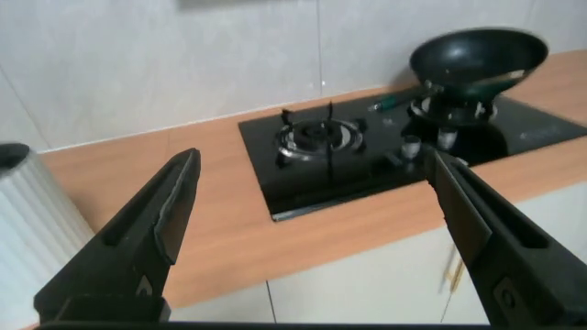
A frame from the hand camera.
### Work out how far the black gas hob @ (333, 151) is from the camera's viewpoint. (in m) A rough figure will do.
0.68

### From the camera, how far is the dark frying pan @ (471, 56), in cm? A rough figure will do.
76

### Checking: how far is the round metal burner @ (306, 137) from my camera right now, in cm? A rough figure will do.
73

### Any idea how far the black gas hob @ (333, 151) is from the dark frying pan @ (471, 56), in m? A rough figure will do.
0.44

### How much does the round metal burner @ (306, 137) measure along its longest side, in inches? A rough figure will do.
8

